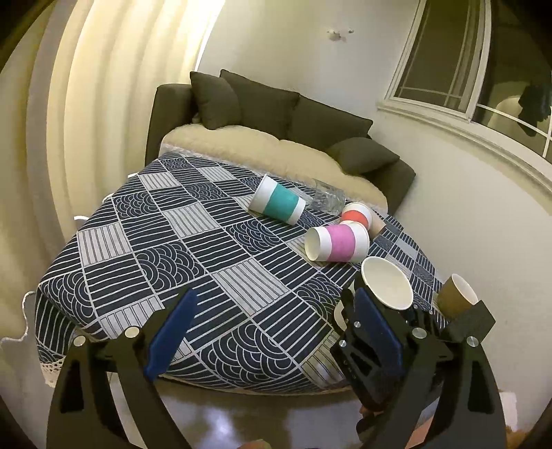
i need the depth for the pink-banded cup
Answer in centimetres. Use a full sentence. In camera coordinates, the pink-banded cup has a depth of 32 cm.
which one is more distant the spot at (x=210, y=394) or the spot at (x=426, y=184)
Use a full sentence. Comparing how far the spot at (x=210, y=394) and the spot at (x=426, y=184) are from the camera, the farther is the spot at (x=426, y=184).
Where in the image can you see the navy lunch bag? I'd need a view that shows the navy lunch bag, and this one doesn't.
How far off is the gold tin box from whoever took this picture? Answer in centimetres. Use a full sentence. I can't spot any gold tin box.
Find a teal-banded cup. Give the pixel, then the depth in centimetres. (x=277, y=204), 38 cm
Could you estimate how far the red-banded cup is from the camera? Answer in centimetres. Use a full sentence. The red-banded cup sits 41 cm from the camera.
